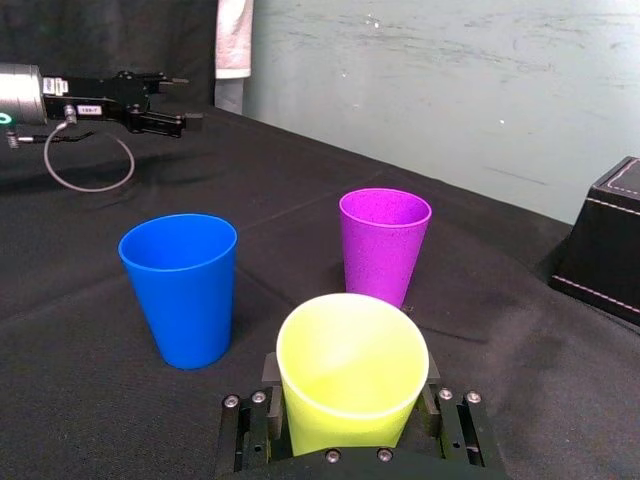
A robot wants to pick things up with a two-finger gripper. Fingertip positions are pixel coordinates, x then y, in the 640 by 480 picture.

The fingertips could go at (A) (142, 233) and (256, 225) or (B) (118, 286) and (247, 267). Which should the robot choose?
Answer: B

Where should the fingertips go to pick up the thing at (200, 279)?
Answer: [[108, 293], [255, 269]]

